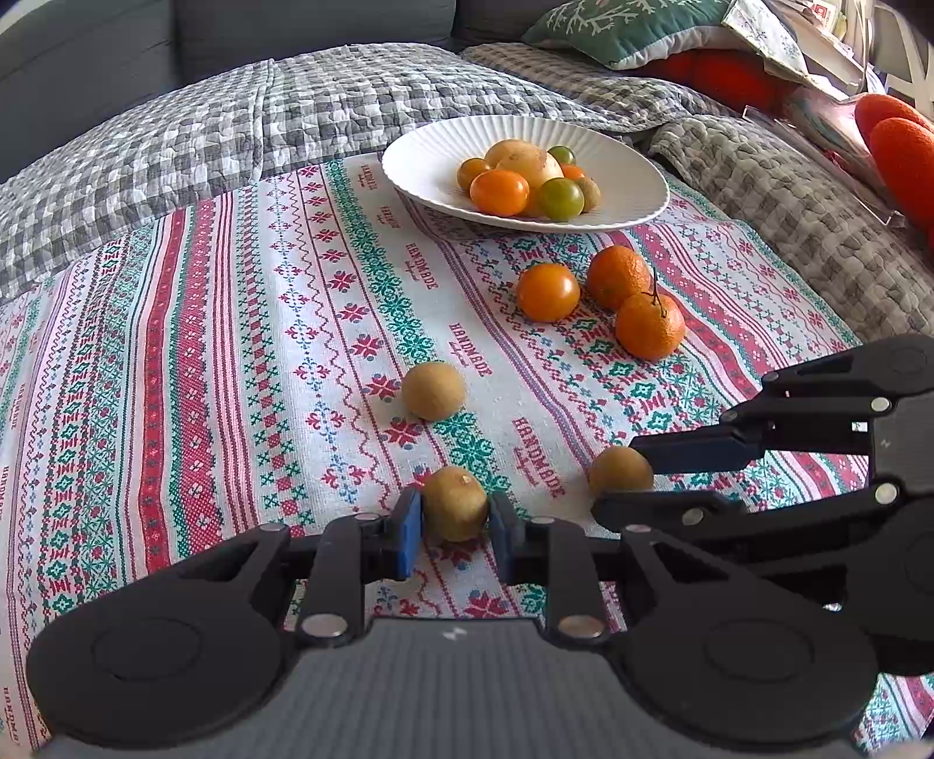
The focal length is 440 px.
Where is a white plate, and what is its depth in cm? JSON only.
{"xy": [423, 162], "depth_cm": 30.2}
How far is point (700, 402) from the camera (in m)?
0.205
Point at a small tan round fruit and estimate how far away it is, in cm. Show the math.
Pixel: (452, 494)
Endpoints: (454, 466), (454, 541)
Apparent size = 541 − 466 = 75 px
True size ≈ 2.8 cm
Distance = focal length × true size ÷ apparent size = 440 × 2.8 ÷ 75 = 16.4 cm
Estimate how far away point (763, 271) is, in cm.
27.5
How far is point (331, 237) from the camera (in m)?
0.282
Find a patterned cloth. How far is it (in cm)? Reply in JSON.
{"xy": [202, 380], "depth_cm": 20.0}
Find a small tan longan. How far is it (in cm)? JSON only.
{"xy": [620, 467], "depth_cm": 16.1}
